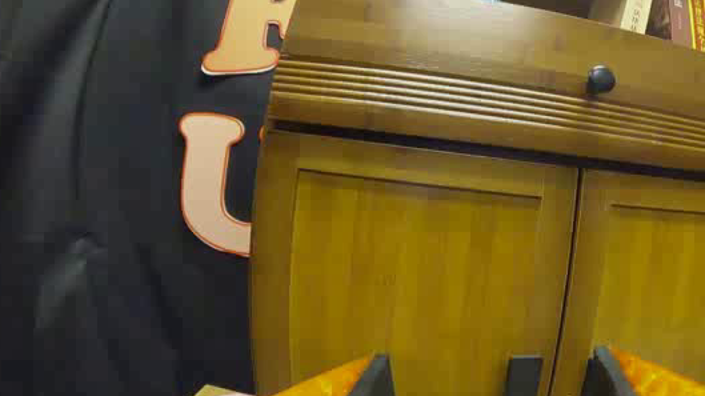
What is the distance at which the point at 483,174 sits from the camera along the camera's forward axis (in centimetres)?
34.3

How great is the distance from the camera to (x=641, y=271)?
33.6 centimetres

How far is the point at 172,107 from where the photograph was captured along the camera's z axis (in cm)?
91.7

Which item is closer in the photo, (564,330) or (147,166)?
(564,330)

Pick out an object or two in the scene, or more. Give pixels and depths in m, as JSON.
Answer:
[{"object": "shoe cabinet", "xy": [519, 264], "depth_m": 0.348}]

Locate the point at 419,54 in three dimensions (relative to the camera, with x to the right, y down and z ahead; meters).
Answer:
(0.052, -0.139, 0.342)

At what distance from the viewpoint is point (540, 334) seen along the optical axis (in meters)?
0.350

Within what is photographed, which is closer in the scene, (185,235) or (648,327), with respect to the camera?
(648,327)

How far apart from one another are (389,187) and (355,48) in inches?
5.42

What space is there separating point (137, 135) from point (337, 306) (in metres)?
0.793

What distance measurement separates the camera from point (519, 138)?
0.329 m

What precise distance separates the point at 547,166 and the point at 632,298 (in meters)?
0.177

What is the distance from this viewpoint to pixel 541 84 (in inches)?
12.95

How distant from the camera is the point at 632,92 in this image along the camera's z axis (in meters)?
0.319

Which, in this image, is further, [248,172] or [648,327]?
[248,172]

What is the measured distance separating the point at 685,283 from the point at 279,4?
38.32 inches

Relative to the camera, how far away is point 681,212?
0.327 meters

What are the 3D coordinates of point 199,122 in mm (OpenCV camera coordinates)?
(-354, -178, 906)
